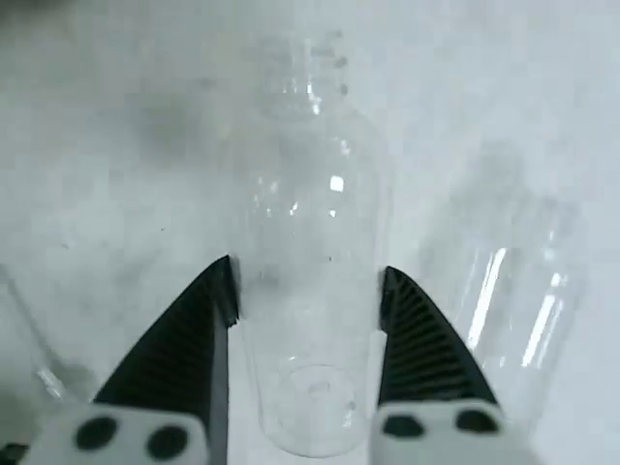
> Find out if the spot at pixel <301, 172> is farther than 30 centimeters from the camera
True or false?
False
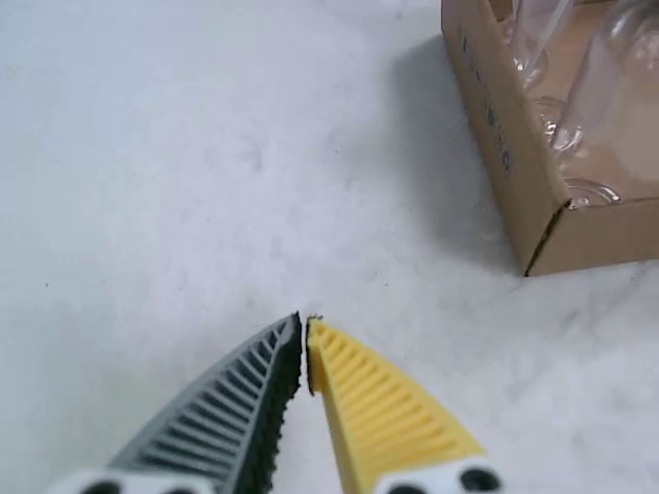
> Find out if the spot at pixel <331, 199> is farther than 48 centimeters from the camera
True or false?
False
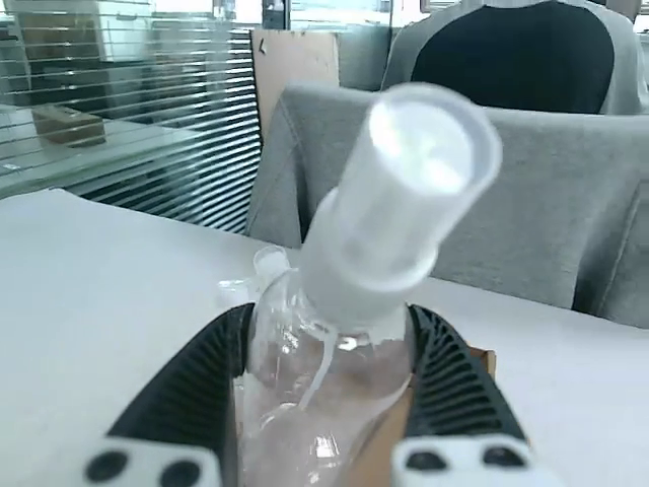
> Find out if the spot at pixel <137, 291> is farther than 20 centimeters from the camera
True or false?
True
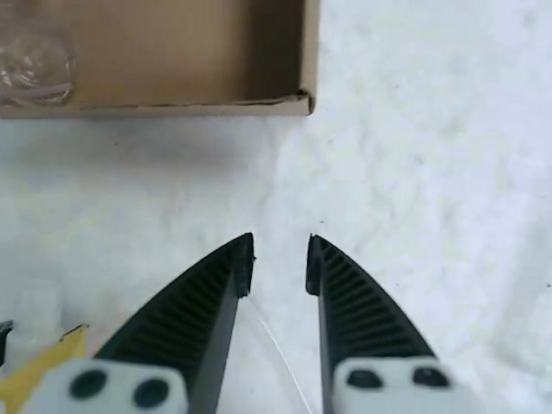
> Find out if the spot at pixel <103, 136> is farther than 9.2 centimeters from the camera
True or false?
True
